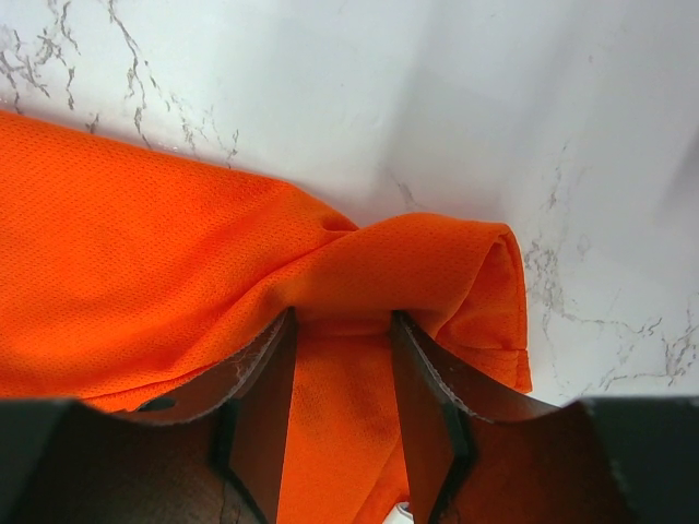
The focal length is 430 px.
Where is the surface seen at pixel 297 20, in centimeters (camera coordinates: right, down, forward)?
(-1.5, -7.4, 12.9)

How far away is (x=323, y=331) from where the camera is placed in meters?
0.152

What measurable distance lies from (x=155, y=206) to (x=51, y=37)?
59 millimetres

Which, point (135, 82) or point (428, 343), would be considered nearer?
point (428, 343)

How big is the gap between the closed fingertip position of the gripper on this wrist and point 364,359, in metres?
0.017

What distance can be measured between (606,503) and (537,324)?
0.133 meters

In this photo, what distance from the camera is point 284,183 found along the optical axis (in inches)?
5.51

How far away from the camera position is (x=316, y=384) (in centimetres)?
15.4

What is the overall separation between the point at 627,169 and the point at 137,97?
0.162 meters

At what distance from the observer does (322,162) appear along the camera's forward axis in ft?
0.460

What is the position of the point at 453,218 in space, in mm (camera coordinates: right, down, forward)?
(33, -14, 133)

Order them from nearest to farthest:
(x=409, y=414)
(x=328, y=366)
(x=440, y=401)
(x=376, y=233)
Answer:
(x=440, y=401), (x=409, y=414), (x=376, y=233), (x=328, y=366)

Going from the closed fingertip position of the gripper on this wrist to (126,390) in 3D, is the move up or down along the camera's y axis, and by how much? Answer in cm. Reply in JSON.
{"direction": "down", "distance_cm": 2.4}

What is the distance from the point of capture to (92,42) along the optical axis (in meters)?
0.131

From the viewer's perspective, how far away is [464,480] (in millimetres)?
62

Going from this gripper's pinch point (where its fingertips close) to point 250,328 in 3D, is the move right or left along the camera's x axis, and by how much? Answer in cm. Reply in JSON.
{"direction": "left", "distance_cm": 3.1}

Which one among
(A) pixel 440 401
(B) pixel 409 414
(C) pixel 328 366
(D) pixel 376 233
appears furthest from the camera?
(C) pixel 328 366

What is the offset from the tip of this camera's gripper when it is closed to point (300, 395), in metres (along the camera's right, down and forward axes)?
(-0.015, 0.027, 0.006)

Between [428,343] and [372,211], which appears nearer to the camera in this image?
[428,343]

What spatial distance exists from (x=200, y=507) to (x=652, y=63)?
0.551ft

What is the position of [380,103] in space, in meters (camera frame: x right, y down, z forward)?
(0.011, -0.051, 0.135)

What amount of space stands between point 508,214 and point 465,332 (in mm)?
43

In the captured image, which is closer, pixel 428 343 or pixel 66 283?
pixel 428 343

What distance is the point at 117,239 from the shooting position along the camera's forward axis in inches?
5.56

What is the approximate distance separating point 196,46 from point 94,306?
0.092 m

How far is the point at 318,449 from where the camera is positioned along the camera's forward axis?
15.9 centimetres

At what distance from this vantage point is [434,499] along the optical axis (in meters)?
0.078
